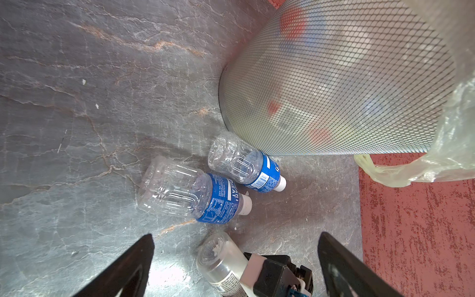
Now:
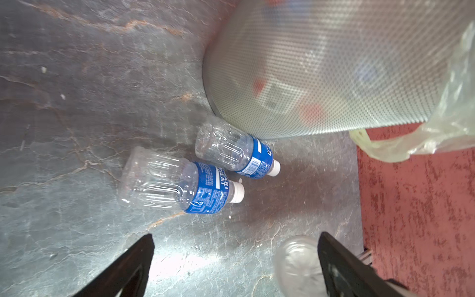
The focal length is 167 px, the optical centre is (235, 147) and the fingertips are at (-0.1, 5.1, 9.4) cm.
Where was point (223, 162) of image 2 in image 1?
[233, 174]
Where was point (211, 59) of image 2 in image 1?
[227, 78]
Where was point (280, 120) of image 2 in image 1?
[290, 140]
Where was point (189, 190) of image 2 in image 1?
[204, 200]
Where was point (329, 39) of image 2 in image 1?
[340, 76]
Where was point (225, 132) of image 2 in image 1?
[238, 147]
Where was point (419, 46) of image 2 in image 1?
[420, 92]
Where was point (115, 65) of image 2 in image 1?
[143, 80]
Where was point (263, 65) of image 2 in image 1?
[279, 91]
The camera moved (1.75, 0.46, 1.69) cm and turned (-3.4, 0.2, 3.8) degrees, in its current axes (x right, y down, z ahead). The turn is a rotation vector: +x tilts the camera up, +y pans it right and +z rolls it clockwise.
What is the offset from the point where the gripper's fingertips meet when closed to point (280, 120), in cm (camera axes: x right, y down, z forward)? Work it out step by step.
In image 1: (290, 140)
Lens distortion: small
Corrected for the turn = (290, 140) rotated by (3.4, -0.2, -3.8) degrees = (289, 126)
Disparity in x = 289 - 280 = 9 px, too small to triangulate
Estimated depth ≈ 23.0 cm
Right of the camera ≈ 6.2 cm
Down from the camera ≈ -3.4 cm
From the fingertips = (right, down, depth) - fingertips = (6.2, -3.4, 23.0) - (-0.1, 5.1, 9.4) = (6.3, -8.5, 13.6) cm
Would the fingertips close on that exact spot? no
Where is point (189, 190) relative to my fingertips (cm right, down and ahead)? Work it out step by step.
In image 1: (204, 200)
Lens distortion: small
Corrected for the turn = (204, 200) rotated by (3.4, -0.2, -3.8) degrees = (207, 191)
Disparity in x = 207 - 189 = 18 px
Pixels from centre = 207 - 235 = -28 px
Depth = (focal length · move right - pixels from centre · move ahead) / disparity = (167 · 1.75 - (-28) · 1.69) / 18 = (292.25 - (-47.32)) / 18 = 339.57 / 18 = 18.9 cm
Right of the camera ≈ -5.2 cm
Down from the camera ≈ 4.5 cm
From the fingertips = (right, down, depth) - fingertips = (-5.2, 4.5, 18.9) - (-0.1, 5.1, 9.4) = (-5.1, -0.6, 9.5) cm
Would the fingertips close on that exact spot? no
